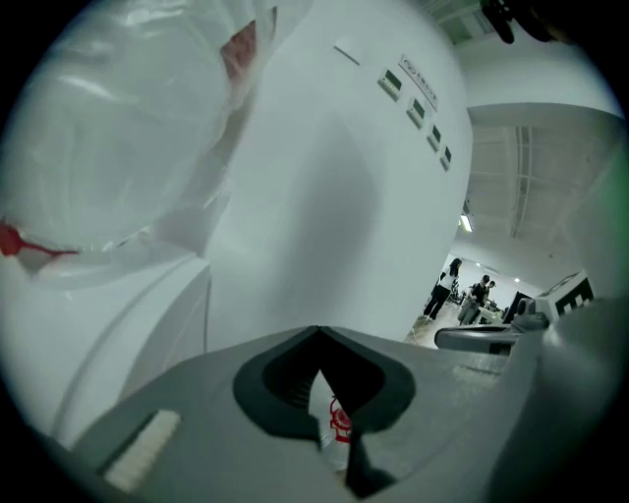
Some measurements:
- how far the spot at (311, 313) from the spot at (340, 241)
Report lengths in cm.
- Approx. 19.9 cm.
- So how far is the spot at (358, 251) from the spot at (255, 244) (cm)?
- Approx. 24.2 cm.
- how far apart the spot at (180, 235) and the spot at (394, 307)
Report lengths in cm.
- Approx. 66.5 cm.
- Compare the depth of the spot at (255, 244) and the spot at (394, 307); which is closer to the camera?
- The spot at (255, 244).
